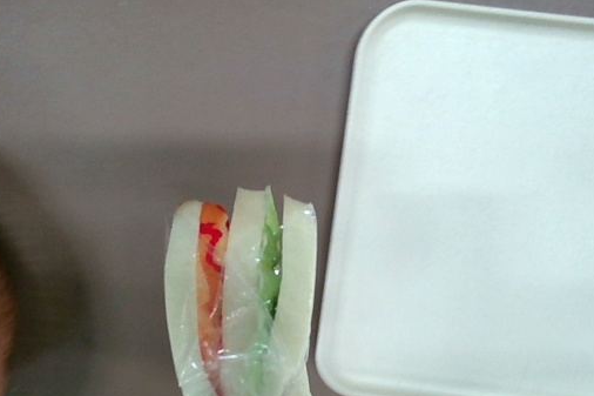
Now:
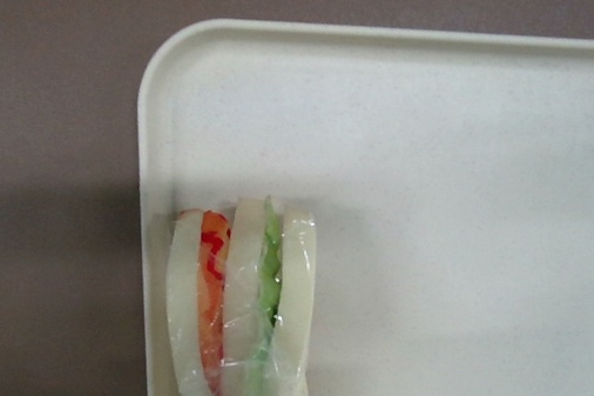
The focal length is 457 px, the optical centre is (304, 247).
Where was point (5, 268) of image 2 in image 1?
[243, 158]
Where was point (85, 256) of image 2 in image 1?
[296, 154]
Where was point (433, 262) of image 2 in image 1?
[532, 179]
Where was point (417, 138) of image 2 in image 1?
[535, 90]
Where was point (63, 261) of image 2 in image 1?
[282, 156]
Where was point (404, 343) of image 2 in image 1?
[502, 234]
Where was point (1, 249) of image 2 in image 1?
[242, 145]
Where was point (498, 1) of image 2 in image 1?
out of view
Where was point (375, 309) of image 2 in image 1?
[486, 208]
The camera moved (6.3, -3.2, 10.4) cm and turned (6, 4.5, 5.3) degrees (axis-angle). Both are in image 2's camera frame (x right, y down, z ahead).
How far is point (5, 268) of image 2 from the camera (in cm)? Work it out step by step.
In image 1: (243, 158)
Lens distortion: small
Corrected for the turn = (243, 158) rotated by (-6, -4.5, -5.3) degrees = (201, 214)
Parallax in x = 201 − 5 = 196 px
Pixels from centre = 201 − 304 = -103 px
Depth = (focal length × move right − pixels from centre × move ahead) / parallax = (457 × 6.3 − (-103) × 10.4) / 196 = (2879.1 − (-1071.2)) / 196 = 3950.3 / 196 = 20.2 cm
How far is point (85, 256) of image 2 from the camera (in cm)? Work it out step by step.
In image 1: (296, 154)
Lens distortion: small
Corrected for the turn = (296, 154) rotated by (-6, -4.5, -5.3) degrees = (254, 205)
Parallax in x = 254 − 85 = 169 px
Pixels from centre = 254 − 304 = -50 px
Depth = (focal length × move right − pixels from centre × move ahead) / parallax = (457 × 6.3 − (-50) × 10.4) / 169 = (2879.1 − (-520)) / 169 = 3399.1 / 169 = 20.1 cm
